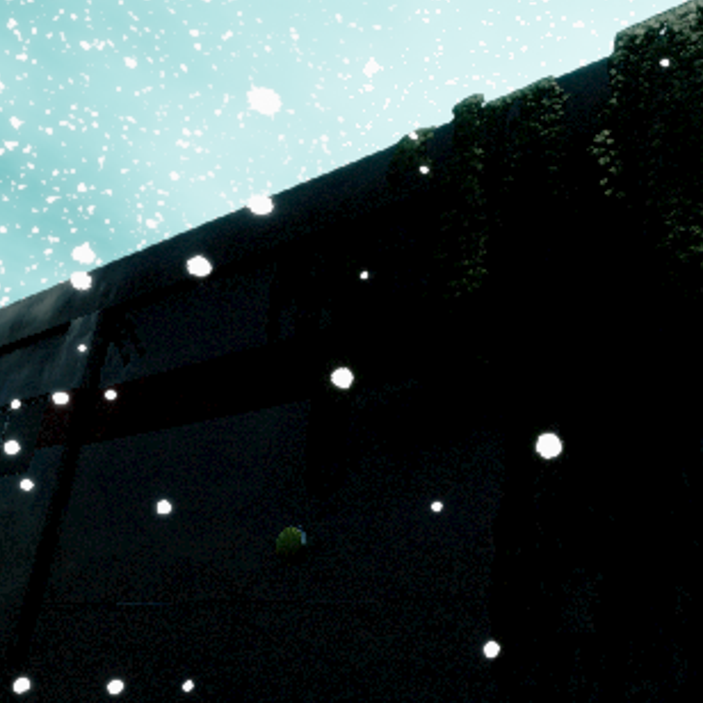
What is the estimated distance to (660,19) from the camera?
7.78 m

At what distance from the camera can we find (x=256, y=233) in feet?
38.2

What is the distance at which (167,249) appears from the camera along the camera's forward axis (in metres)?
13.3

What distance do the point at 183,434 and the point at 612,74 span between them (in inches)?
300

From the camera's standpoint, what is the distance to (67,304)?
1499 cm

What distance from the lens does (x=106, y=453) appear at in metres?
12.5

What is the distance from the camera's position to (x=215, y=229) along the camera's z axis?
12.5 meters

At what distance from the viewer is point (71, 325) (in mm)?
14541

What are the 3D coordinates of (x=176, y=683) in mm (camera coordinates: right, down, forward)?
(-2063, 4141, 9375)

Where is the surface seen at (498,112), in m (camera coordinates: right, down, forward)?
(1.89, -2.93, 9.02)

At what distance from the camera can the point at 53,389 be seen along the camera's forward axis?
1405 centimetres

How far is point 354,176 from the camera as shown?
34.6 ft

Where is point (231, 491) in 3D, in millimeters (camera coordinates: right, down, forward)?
(-1480, 1889, 10075)
